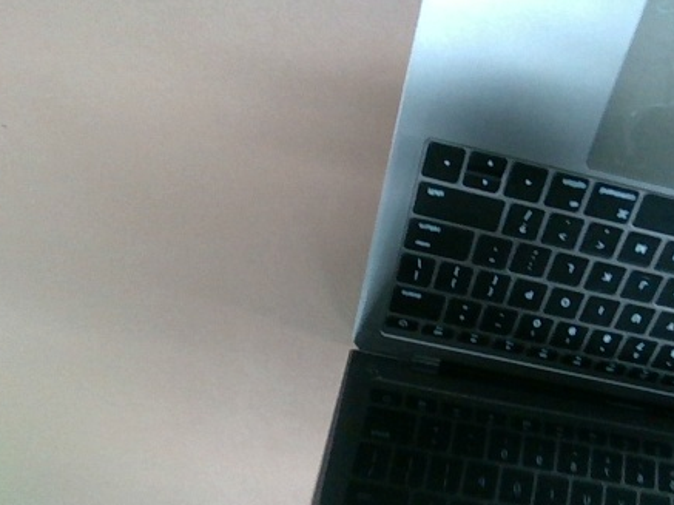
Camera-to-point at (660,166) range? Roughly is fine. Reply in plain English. Maybe 252 mm.
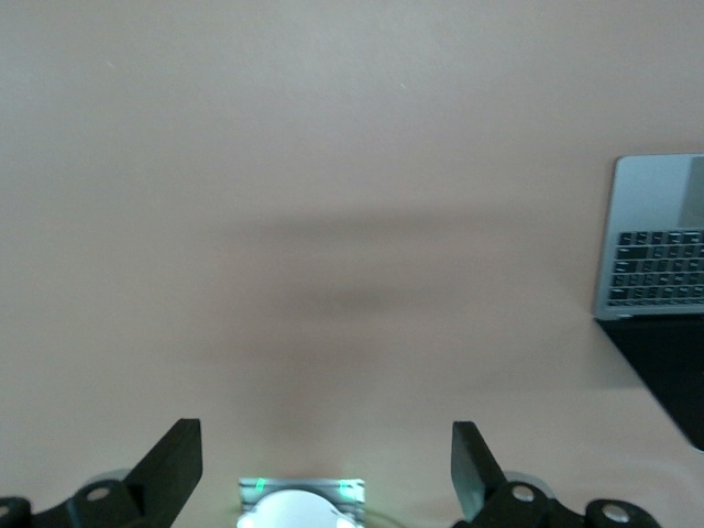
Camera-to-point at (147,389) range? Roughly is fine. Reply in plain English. Maybe 614 mm.
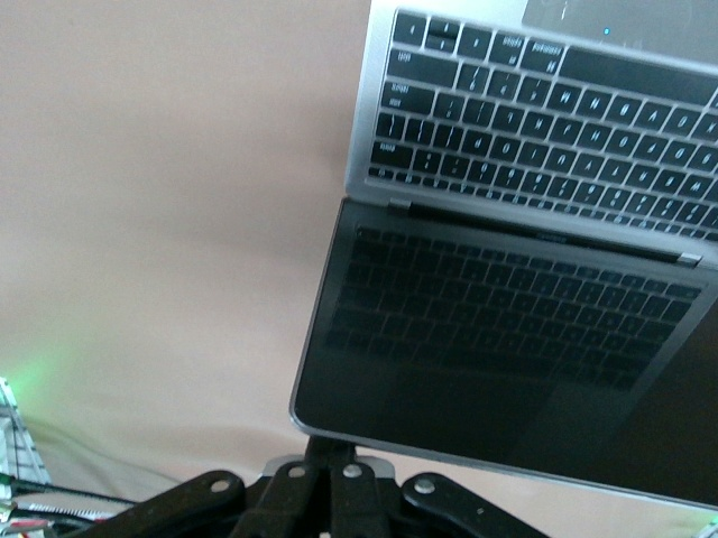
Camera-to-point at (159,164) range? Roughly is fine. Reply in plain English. Maybe 306 mm.
